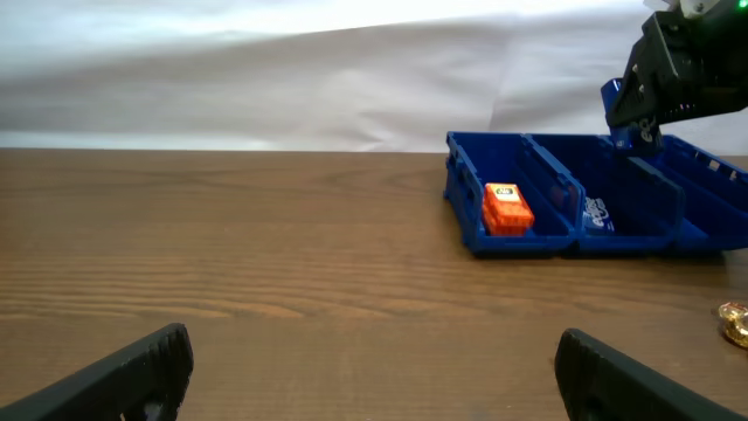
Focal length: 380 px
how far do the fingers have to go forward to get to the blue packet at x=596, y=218 Roughly 0.330 m ahead of the tips.
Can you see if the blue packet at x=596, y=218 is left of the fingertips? no
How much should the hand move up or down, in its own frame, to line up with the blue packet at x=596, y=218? Shift 0.126 m down.
